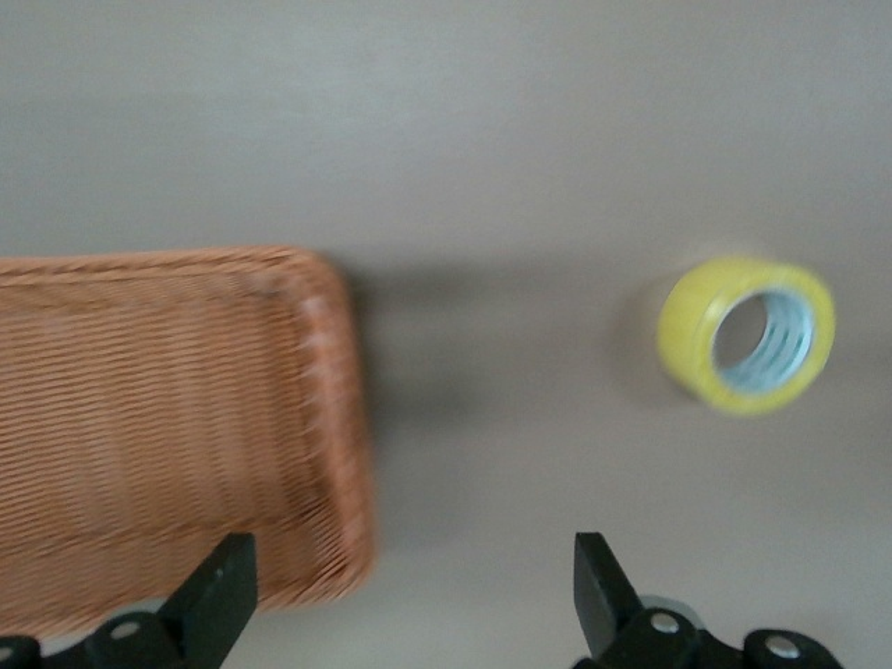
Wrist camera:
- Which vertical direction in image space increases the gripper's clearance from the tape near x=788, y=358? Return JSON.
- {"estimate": "down"}
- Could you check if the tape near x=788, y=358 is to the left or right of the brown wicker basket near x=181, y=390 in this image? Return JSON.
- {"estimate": "right"}
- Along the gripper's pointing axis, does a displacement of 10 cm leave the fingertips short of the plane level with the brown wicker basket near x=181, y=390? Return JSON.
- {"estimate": true}
